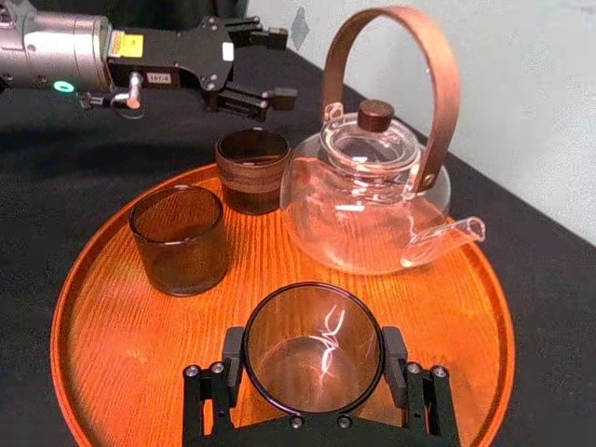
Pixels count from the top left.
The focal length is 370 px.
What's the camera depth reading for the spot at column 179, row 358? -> 9.6 in
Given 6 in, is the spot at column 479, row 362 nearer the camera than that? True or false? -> false
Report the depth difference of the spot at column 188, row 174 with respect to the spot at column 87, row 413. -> 6.7 in
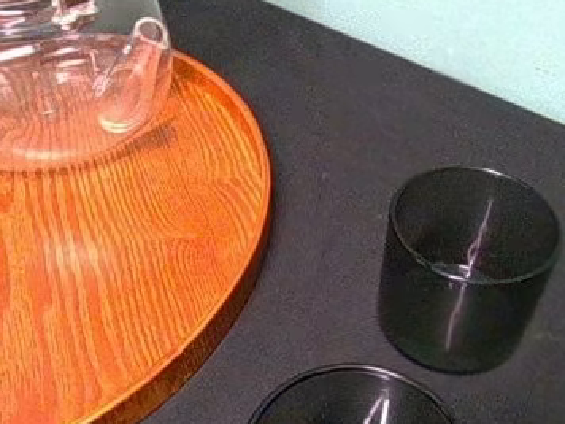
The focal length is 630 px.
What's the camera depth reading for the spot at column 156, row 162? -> 13.8 in
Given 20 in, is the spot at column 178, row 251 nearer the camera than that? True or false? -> true
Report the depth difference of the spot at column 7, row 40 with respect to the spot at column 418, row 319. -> 2.8 in
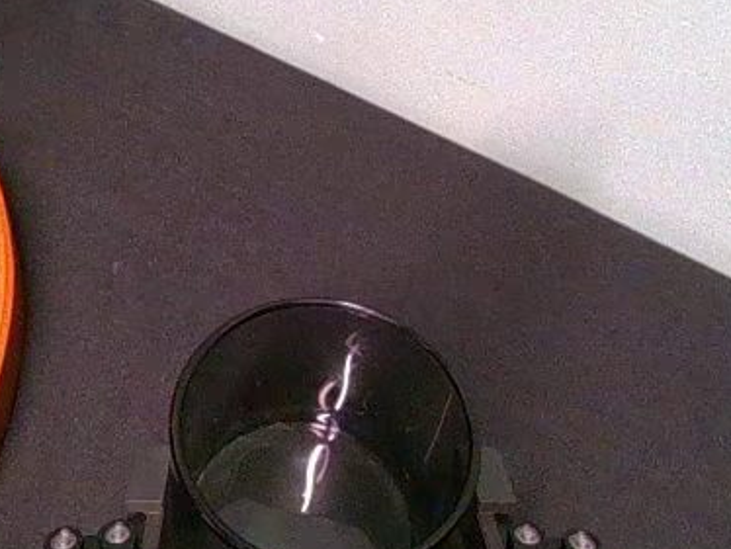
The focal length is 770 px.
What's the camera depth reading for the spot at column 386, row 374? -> 7.7 in
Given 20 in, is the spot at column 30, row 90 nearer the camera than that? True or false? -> true
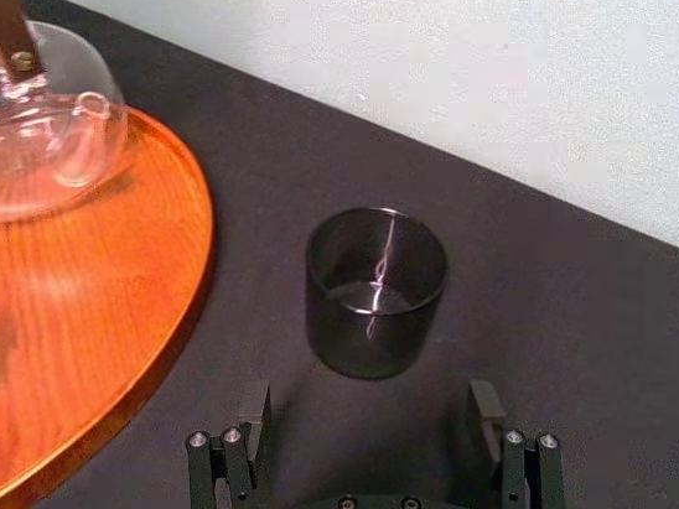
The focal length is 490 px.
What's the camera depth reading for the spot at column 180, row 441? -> 8.6 in
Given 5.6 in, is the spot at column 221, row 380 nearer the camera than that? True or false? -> false
